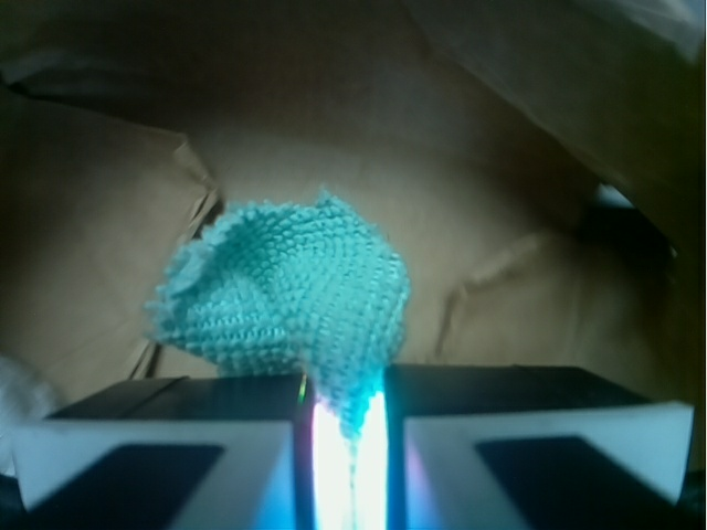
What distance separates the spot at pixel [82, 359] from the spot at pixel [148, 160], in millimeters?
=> 77 mm.
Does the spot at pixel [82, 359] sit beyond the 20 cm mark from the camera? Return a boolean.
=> False
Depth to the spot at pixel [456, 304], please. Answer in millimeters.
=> 137 mm.
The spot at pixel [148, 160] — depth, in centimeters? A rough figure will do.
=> 14 cm.
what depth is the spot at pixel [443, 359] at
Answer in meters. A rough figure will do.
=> 0.14 m.
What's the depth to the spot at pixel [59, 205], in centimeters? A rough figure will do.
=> 13 cm.
